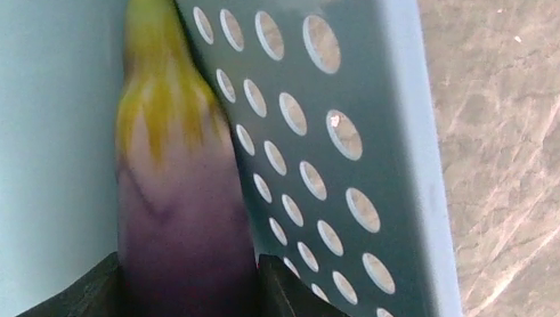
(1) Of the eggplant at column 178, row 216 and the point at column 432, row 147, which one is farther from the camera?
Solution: Of the point at column 432, row 147 and the eggplant at column 178, row 216, the one with the larger depth is the eggplant at column 178, row 216.
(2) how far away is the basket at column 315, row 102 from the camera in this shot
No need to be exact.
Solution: Along the camera's viewing axis, the basket at column 315, row 102 is 83 mm out.
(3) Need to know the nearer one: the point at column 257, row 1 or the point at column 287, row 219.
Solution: Between the point at column 257, row 1 and the point at column 287, row 219, the lens is nearest to the point at column 257, row 1.
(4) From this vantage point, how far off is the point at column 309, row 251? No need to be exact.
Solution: Seen from the camera, the point at column 309, row 251 lies at a depth of 124 mm.
